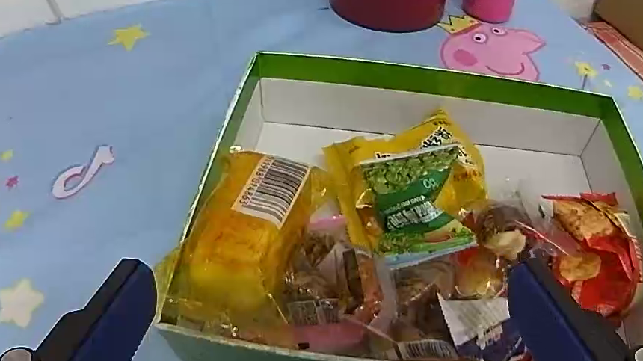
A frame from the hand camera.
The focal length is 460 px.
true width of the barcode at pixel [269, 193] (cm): 2
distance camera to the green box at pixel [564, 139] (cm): 35
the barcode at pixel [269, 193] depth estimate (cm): 21
